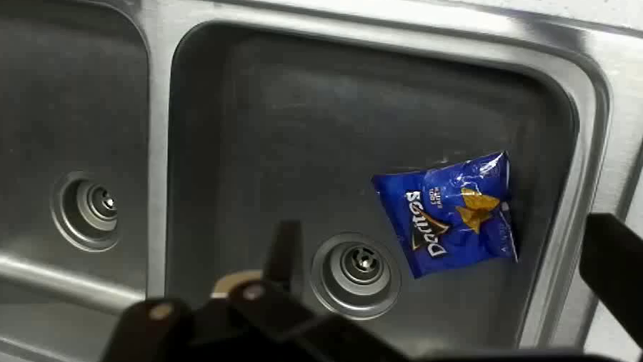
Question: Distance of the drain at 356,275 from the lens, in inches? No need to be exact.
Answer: Maybe 26in.

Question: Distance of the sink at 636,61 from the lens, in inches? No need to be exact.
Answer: Maybe 15in.

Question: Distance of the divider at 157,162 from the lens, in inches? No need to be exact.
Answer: Maybe 20in.

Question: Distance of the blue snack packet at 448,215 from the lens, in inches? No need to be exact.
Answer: Maybe 21in.

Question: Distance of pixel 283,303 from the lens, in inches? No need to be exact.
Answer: Maybe 4in.

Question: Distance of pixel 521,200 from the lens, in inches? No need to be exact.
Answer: Maybe 21in.

